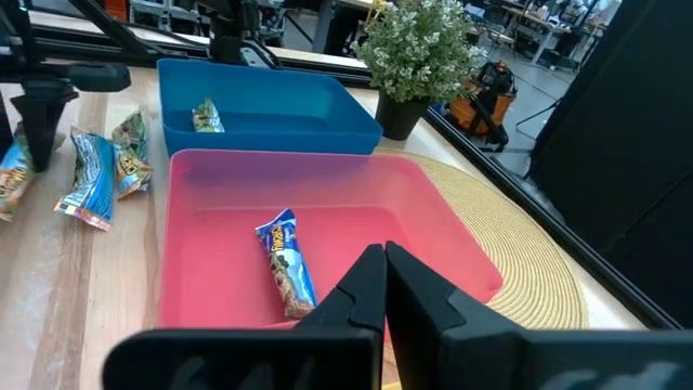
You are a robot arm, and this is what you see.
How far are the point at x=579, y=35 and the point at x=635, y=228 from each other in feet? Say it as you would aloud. Twelve feet
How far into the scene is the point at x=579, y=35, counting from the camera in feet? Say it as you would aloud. Fourteen feet
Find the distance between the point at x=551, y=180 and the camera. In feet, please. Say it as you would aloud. Eight feet
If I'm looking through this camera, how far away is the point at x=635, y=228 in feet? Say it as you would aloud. Six feet
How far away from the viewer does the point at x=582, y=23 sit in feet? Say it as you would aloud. Fourteen feet
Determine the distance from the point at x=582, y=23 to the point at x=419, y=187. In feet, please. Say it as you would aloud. Seventeen feet
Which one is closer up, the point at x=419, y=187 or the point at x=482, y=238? The point at x=419, y=187
